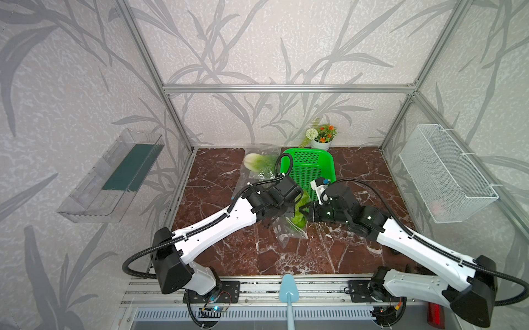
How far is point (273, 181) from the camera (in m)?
0.572
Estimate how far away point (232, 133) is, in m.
1.202
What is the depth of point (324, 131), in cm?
108.3
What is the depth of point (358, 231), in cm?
52.7
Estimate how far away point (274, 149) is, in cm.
111.6
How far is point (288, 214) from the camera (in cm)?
65.9
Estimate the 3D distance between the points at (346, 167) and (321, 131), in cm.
25.2
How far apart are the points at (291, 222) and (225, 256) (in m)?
0.332
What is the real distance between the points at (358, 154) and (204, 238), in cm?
101.7
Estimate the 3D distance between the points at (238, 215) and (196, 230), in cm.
9.4
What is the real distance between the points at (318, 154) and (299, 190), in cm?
56.5
